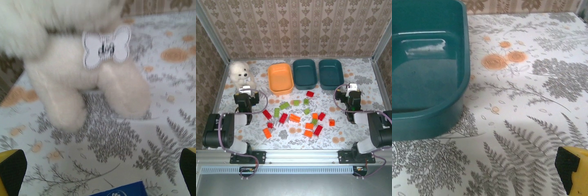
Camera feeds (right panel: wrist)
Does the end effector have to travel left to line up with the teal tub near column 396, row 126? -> yep
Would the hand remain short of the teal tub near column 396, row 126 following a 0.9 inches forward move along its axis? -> yep
